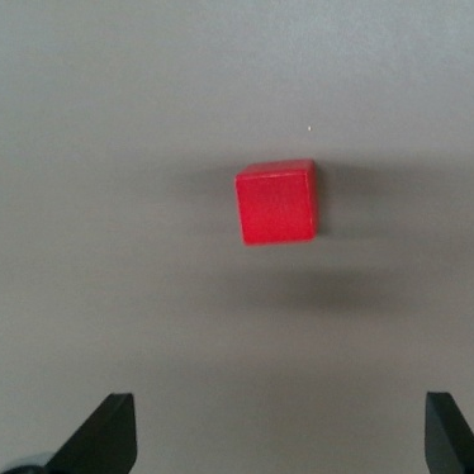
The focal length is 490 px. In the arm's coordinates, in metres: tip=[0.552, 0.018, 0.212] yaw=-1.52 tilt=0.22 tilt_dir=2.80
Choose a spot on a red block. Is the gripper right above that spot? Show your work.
Red block: pixel (278, 209)
Spot straight below the gripper: (319, 230)
Gap right in the picture ≈ -0.026 m
Gap up in the picture ≈ 0.018 m
Picture right, in the arm's axes = (cos(yaw), sin(yaw)) = (cos(-1.52), sin(-1.52)) = (0.051, -0.999)
Picture up, in the arm's axes = (-sin(yaw), cos(yaw)) = (0.999, 0.051)
Move = gap right × picture right + gap up × picture up = -0.026 × (0.051, -0.999) + 0.018 × (0.999, 0.051) = (0.017, 0.027) m
New position = tip + move = (0.552, 0.018) + (0.017, 0.027) = (0.569, 0.045) m
Distance to move = √(0.017² + 0.027²) = 0.032 m
Lined up (within 0.02 m)? 0.032 ≥ 0.02, so no
